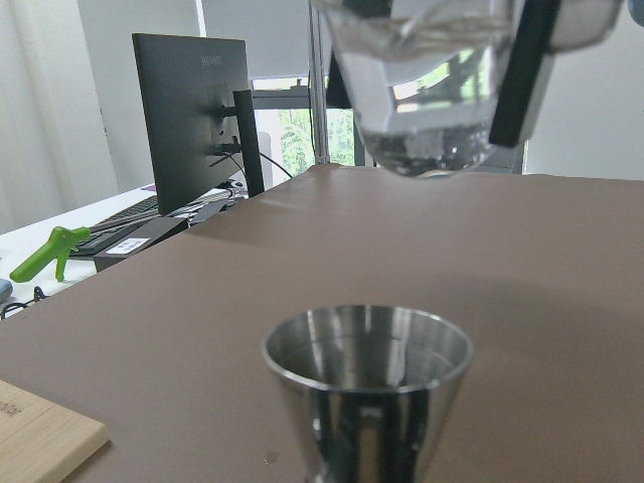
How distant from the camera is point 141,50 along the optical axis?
78.1 centimetres

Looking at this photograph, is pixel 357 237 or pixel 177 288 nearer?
pixel 177 288

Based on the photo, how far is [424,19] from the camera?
103 millimetres

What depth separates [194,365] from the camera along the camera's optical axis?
19.16 inches

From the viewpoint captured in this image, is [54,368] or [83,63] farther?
[83,63]

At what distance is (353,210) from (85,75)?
5.816 ft

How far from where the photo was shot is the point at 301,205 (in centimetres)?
99.7

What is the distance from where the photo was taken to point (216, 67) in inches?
41.91

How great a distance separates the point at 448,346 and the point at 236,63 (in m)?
1.111

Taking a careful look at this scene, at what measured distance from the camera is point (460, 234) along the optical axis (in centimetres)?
78.7

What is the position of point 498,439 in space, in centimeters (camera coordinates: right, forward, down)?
(14.0, 37.1, 15.5)

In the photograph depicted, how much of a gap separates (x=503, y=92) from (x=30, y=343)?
1.967 ft

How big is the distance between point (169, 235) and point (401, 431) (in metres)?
0.891

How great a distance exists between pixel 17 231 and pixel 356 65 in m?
1.424

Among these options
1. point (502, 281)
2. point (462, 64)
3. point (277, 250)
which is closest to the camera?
point (462, 64)

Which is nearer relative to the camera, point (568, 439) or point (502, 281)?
point (568, 439)

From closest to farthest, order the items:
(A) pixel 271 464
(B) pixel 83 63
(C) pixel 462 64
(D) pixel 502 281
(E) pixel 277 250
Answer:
(C) pixel 462 64 < (A) pixel 271 464 < (D) pixel 502 281 < (E) pixel 277 250 < (B) pixel 83 63

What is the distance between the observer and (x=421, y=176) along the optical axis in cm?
11.8

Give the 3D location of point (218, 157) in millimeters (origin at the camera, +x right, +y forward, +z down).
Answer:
(-241, 1088, -202)

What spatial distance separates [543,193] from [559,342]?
56.9cm

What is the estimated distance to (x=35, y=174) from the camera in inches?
91.11

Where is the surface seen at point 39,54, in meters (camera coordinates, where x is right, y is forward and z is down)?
(-1.310, 2.155, -0.877)

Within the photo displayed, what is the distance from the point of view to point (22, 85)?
219.2 cm
